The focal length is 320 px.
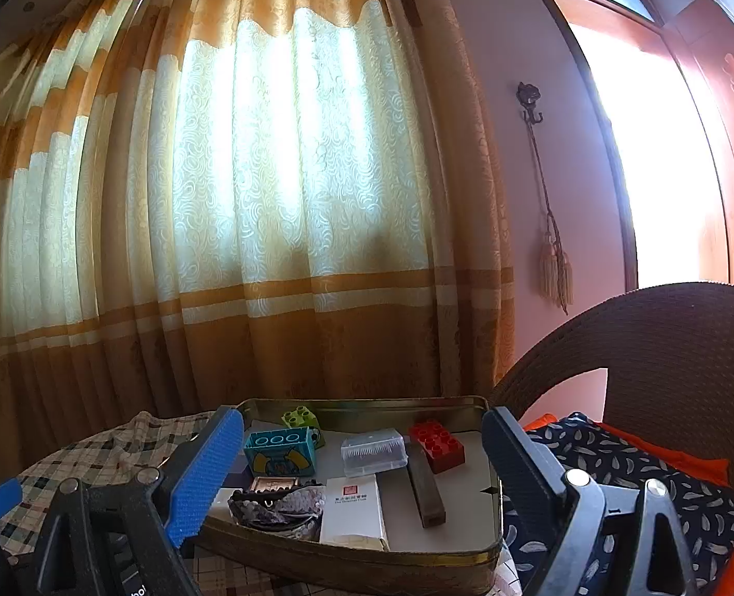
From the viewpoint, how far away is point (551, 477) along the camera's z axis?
0.211ft

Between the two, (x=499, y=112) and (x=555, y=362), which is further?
(x=499, y=112)

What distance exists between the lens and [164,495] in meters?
0.057

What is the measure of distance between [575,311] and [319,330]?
2.002 ft

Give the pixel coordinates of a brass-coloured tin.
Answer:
(492, 487)

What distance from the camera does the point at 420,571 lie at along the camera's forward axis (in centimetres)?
12.1

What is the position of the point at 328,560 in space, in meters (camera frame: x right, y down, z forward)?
(-0.022, 0.148, 0.135)

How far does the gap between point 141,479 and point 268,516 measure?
0.481ft

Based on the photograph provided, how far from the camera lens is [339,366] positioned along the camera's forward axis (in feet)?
1.925

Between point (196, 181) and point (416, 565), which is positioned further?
point (196, 181)

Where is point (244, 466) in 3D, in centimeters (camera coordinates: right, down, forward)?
(-12.1, 16.4, 26.3)

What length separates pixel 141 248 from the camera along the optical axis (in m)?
0.602

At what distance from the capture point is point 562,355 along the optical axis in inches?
19.11

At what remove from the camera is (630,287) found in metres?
0.662

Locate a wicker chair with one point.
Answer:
[668,352]

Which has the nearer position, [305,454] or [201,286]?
[305,454]

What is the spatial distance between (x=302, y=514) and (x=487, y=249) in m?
0.474

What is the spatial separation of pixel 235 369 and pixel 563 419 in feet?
2.134

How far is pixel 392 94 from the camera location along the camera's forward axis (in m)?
0.526
